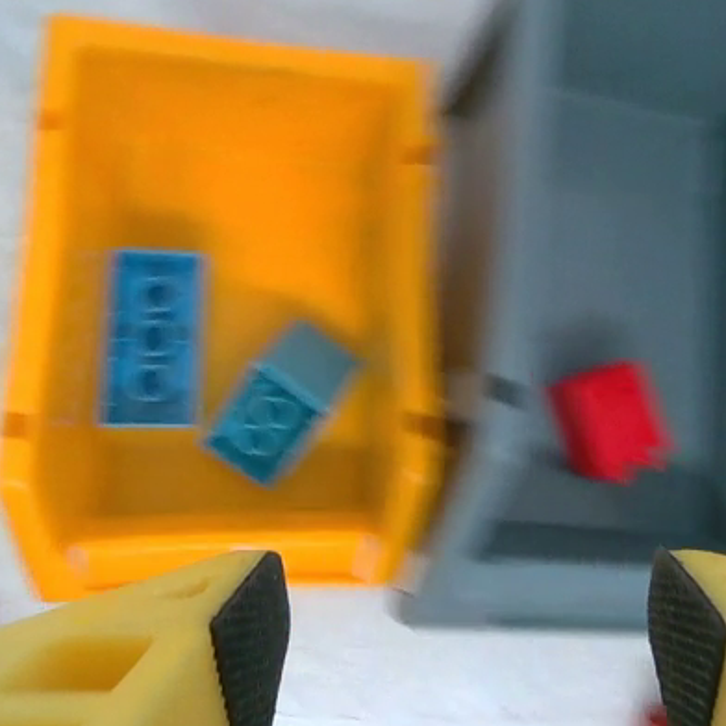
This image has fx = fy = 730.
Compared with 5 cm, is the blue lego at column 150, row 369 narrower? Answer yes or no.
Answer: Yes.
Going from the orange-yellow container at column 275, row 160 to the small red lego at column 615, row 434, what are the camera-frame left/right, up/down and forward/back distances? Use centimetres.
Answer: 13.8 cm right, 11.1 cm down and 0.9 cm back.
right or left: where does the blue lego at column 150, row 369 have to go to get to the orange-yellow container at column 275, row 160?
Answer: Right.
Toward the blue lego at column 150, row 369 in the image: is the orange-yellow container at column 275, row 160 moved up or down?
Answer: Down.
